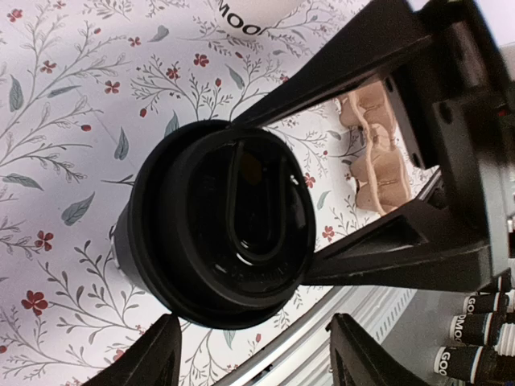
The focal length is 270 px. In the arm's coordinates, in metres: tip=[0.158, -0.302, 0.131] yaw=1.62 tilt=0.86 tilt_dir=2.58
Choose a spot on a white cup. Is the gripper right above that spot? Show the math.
White cup: pixel (244, 19)
Going straight down, the gripper lands at: (249, 325)
Error right in the picture ≈ 0.045 m
Error up in the picture ≈ 0.253 m
Picture right, in the arm's axes = (cos(yaw), sin(yaw)) = (cos(1.62), sin(1.62)) = (-0.049, 0.999)
Picture up, in the arm's axes = (-sin(yaw), cos(yaw)) = (-0.999, -0.049)
Move = error right × picture right + error up × picture up = 0.045 × (-0.049, 0.999) + 0.253 × (-0.999, -0.049) = (-0.255, 0.033) m
New position = tip + move = (0.158, -0.302) + (-0.255, 0.033) = (-0.097, -0.269) m
Length of the move = √((-0.255)² + 0.033²) = 0.257 m
Lined up (within 0.02 m)? 0.257 ≥ 0.02, so no
